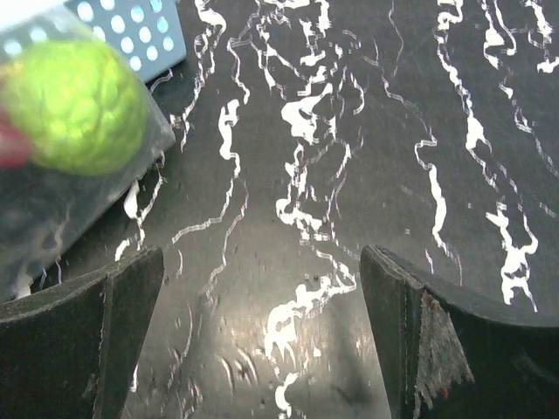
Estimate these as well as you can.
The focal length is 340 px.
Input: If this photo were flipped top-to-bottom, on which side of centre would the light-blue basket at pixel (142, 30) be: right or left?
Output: left
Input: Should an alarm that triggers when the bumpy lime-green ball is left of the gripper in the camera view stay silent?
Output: no
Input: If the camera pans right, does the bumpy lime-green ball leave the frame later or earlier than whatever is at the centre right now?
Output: earlier
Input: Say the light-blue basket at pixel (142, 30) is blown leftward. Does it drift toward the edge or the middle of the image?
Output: the edge
